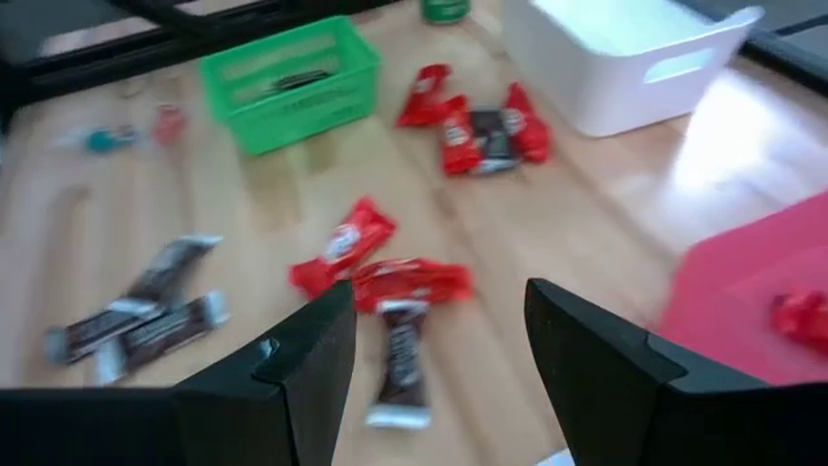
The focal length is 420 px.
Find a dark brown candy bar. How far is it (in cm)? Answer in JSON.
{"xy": [401, 412], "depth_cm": 22.5}
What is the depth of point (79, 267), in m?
0.326
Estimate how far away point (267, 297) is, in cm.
29.2
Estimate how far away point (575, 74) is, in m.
0.331
